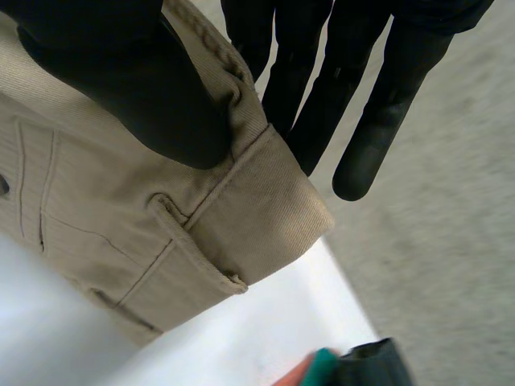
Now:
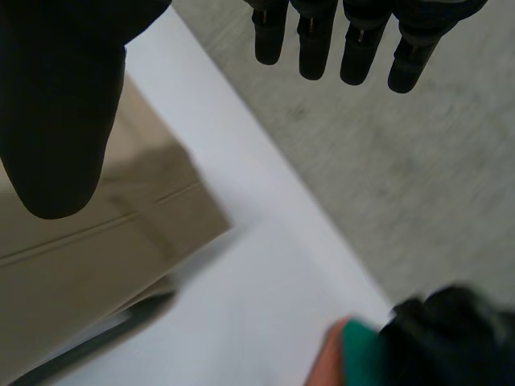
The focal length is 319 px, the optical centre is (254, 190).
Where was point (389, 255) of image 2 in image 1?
[388, 313]
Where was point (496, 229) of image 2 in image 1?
[476, 308]
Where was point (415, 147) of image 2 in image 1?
[414, 232]
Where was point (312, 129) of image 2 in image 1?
[337, 205]
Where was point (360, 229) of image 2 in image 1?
[368, 288]
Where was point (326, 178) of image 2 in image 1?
[344, 244]
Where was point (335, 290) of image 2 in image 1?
[329, 330]
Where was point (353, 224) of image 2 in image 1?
[362, 283]
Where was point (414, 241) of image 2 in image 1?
[409, 306]
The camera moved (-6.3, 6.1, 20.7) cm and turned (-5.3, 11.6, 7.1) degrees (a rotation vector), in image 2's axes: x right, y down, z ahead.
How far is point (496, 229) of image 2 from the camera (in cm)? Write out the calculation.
In image 1: (476, 308)
Lens distortion: small
With the camera's turn undone = (476, 308) rotated by (5.3, -11.6, -7.1) degrees = (396, 244)
Disparity in x = 396 − 496 = -100 px
Pixels from centre = 396 − 254 = 142 px
Depth = (focal length × move right − pixels from centre × move ahead) ÷ disparity = (319 × (-6.3) − 142 × 20.7) ÷ (-100) = (-2009.7 − 2939.4) ÷ (-100) = -4949.1 ÷ (-100) = 49.5 cm
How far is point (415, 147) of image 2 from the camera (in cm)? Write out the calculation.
In image 1: (414, 232)
Lens distortion: small
With the camera's turn undone = (414, 232) rotated by (5.3, -11.6, -7.1) degrees = (341, 186)
Disparity in x = 341 − 415 = -74 px
Pixels from centre = 341 − 254 = 87 px
Depth = (focal length × move right − pixels from centre × move ahead) ÷ disparity = (319 × (-6.3) − 87 × 20.7) ÷ (-74) = (-2009.7 − 1800.9) ÷ (-74) = -3810.6 ÷ (-74) = 51.5 cm
